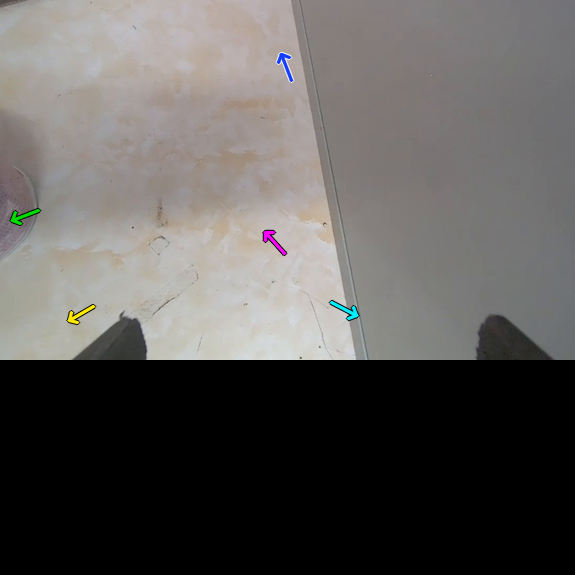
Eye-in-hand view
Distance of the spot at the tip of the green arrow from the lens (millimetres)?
261 mm

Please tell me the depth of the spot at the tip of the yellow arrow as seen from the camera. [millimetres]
279 mm

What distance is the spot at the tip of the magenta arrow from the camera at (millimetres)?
320 mm

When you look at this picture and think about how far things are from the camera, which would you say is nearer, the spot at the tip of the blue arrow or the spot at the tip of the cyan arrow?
the spot at the tip of the cyan arrow

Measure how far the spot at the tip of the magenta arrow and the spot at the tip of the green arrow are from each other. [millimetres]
183 mm

